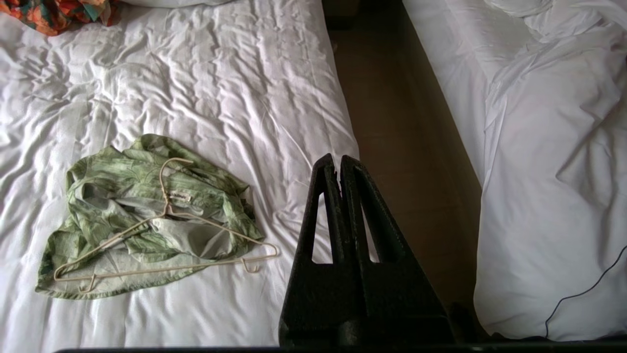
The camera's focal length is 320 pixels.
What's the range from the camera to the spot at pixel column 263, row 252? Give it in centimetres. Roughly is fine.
65 centimetres
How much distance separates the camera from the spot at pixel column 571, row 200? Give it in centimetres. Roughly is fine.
79 centimetres
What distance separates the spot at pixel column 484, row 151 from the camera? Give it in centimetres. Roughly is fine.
108 centimetres
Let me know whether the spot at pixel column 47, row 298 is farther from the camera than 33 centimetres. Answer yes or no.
Yes
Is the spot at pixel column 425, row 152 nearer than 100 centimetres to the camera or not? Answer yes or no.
No
